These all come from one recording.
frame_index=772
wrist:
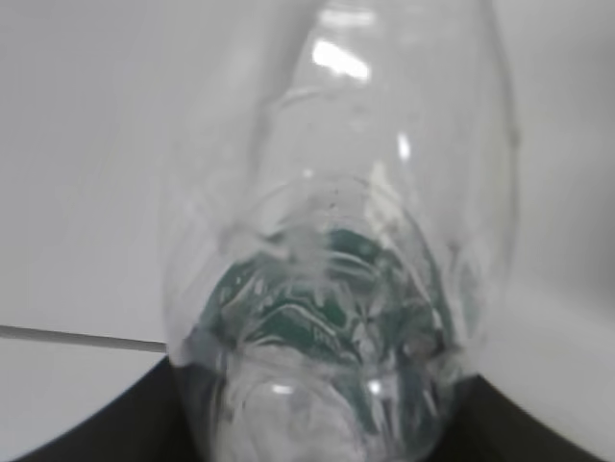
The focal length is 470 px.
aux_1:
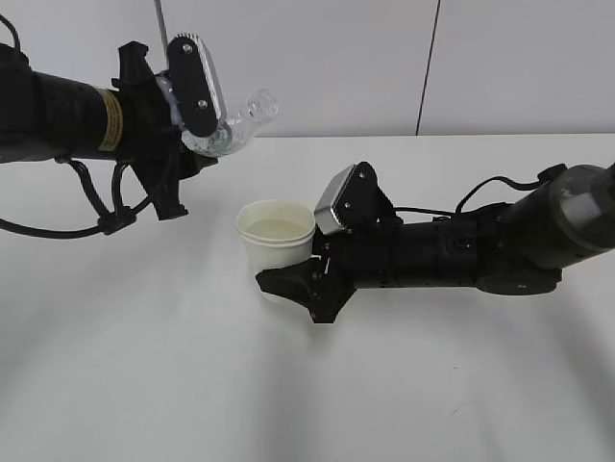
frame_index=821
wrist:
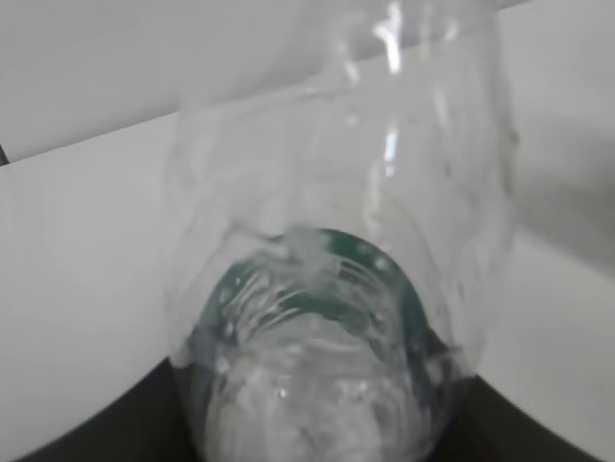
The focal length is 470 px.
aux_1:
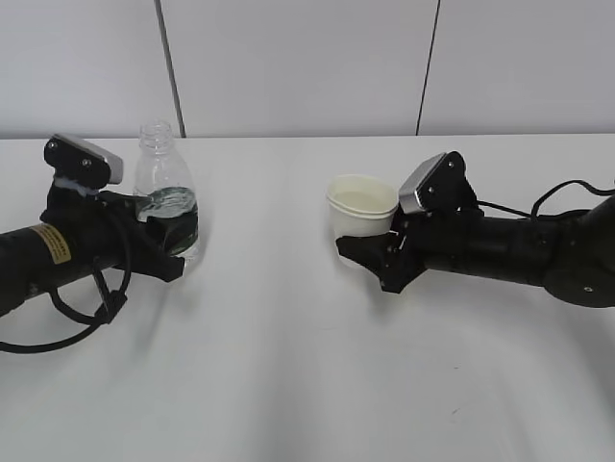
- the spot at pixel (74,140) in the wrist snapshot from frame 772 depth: 278 millimetres
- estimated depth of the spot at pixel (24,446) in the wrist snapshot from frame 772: 293 millimetres
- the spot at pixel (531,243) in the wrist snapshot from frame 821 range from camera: 279 millimetres
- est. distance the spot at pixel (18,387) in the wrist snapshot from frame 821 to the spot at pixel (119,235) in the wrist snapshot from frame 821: 98 millimetres
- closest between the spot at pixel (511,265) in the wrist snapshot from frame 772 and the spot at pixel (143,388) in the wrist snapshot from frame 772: the spot at pixel (143,388) in the wrist snapshot from frame 772
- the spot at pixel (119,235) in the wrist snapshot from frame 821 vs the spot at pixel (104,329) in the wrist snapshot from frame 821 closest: the spot at pixel (104,329) in the wrist snapshot from frame 821
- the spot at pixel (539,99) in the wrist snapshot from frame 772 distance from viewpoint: 273 millimetres
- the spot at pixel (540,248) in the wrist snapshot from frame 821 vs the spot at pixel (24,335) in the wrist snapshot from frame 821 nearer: the spot at pixel (24,335) in the wrist snapshot from frame 821
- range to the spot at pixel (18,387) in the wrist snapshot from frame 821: 200 millimetres
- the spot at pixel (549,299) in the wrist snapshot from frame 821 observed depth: 248 millimetres
